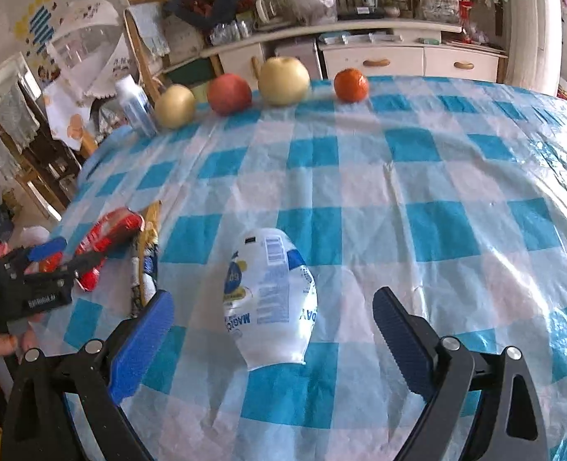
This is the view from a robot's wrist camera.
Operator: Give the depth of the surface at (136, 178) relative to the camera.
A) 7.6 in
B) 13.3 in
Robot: B)
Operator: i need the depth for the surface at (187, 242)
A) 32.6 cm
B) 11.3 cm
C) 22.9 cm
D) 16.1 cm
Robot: C)
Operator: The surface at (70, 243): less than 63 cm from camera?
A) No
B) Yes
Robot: B)
